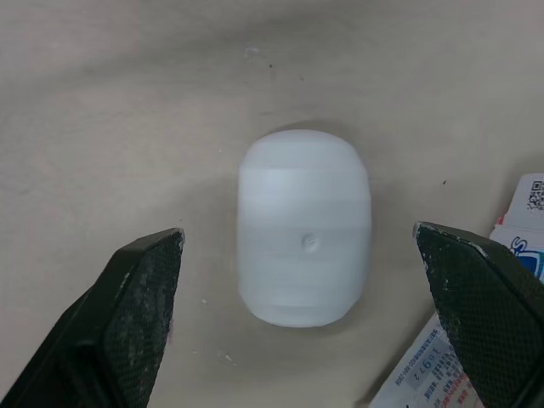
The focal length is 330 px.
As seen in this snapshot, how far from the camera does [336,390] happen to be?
122 millimetres

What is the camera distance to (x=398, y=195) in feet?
0.378

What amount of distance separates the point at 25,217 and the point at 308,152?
3.92 inches

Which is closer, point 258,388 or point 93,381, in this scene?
point 93,381

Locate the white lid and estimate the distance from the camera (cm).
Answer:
[303,252], 9.4 cm

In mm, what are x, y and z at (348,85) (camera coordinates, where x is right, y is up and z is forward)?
(26, 41, 114)

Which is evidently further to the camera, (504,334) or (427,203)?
(427,203)

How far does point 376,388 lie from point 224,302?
0.066m

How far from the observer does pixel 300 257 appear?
0.310 ft

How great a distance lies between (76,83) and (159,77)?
28 millimetres

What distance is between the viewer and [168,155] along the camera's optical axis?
114 mm

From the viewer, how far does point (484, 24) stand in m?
0.113

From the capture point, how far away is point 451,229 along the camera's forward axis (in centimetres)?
8.8

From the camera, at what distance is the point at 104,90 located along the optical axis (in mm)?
111

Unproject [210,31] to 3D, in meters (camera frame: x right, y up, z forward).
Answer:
(-0.021, 0.058, 0.112)

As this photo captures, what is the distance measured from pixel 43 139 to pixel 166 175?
0.043 metres

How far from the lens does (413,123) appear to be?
4.52 inches
